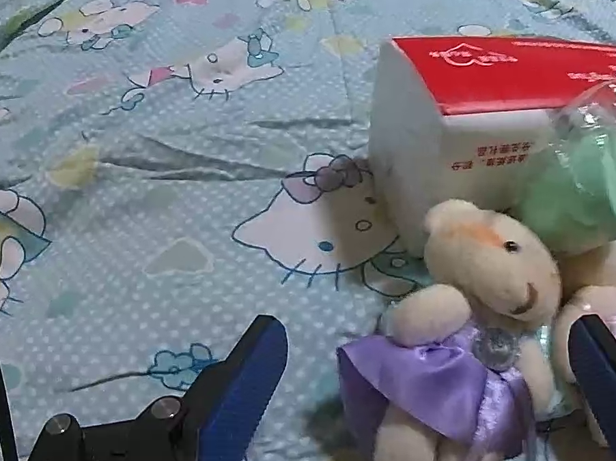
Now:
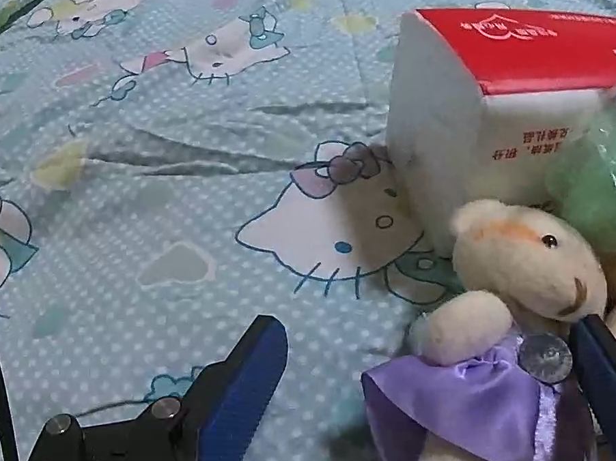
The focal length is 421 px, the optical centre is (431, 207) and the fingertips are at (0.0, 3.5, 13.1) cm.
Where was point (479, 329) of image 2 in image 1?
[441, 317]
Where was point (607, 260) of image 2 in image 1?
[562, 261]
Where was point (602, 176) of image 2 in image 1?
[561, 184]
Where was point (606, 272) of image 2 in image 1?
[561, 272]
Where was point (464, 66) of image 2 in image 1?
[428, 90]
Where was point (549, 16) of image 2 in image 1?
[513, 43]
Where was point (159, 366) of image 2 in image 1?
[161, 343]
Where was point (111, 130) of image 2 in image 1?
[122, 137]
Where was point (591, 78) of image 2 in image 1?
[543, 99]
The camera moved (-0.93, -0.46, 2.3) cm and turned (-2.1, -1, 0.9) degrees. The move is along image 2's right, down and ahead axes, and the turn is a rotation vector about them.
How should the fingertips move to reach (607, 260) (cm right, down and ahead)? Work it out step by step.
Same point in image 1: (562, 261)
Lens distortion: too large to triangulate
Depth by eye ≈ 14.5 cm
Right of the camera ≈ 6.5 cm
Down from the camera ≈ 1.9 cm
From the fingertips = (right, down, depth) - fingertips = (6.5, 1.9, 14.5) - (0.0, 3.5, 13.1) = (6.5, -1.6, 1.4) cm
Between the fingers? no
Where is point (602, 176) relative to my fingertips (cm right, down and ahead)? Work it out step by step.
Same point in image 1: (561, 184)
Lens distortion: too large to triangulate
Depth by eye ≈ 12.5 cm
Right of the camera ≈ 5.4 cm
Down from the camera ≈ -1.0 cm
From the fingertips = (right, down, depth) - fingertips = (5.4, -1.0, 12.5) - (0.0, 3.5, 13.1) = (5.4, -4.5, -0.6) cm
Between the fingers? no
